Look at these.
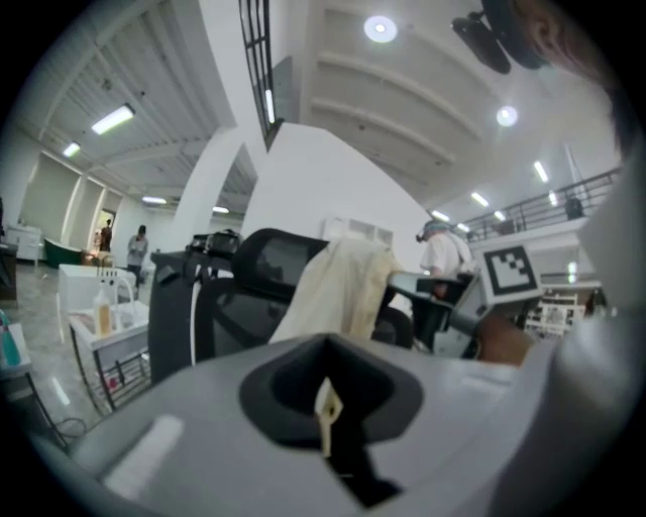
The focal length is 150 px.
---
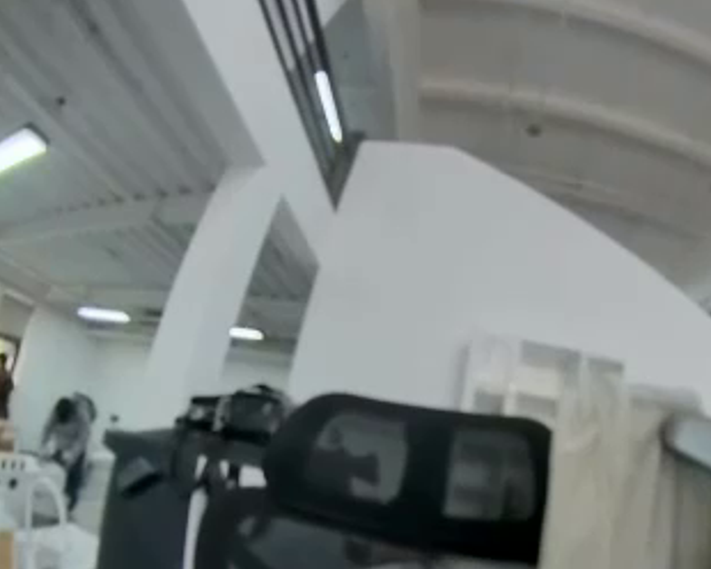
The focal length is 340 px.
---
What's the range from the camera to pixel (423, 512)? approx. 32.0 cm
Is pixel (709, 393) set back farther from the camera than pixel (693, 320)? nope
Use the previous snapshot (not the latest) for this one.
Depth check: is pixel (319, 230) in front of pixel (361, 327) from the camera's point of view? nope
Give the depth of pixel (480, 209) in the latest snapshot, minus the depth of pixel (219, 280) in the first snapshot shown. 235.7 cm
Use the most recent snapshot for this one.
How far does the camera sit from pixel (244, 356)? approx. 452.3 cm
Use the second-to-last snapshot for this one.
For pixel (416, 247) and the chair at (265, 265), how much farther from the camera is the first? approx. 211.4 cm
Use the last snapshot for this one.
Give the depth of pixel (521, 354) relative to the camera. approx. 194.3 cm
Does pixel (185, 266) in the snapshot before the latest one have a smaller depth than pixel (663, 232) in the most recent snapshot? yep
